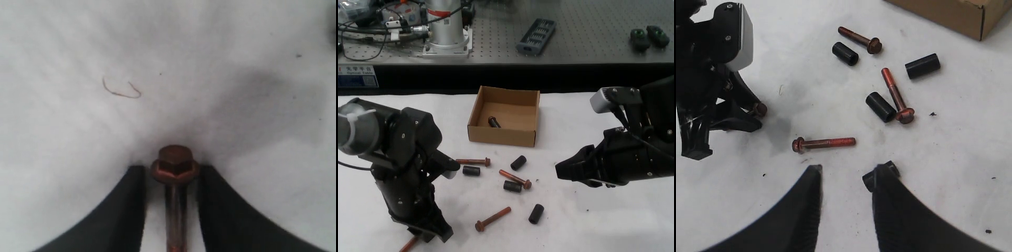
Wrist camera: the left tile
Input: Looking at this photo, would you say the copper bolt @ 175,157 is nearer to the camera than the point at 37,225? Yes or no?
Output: Yes
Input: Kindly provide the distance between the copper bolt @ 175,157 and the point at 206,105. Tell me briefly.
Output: That's roughly 2.6 cm.
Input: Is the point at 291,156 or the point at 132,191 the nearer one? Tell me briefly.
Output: Pretty sure it's the point at 132,191.
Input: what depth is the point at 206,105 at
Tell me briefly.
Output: 11.1 cm.
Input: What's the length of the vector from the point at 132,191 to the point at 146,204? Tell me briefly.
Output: It's about 3.6 cm.
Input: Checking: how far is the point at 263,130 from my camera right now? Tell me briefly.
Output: It's roughly 11.6 cm from the lens.
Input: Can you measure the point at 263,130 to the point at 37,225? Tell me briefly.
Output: Close to 11.7 cm.
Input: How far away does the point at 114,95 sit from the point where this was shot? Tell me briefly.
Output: Somewhere near 10.8 cm.
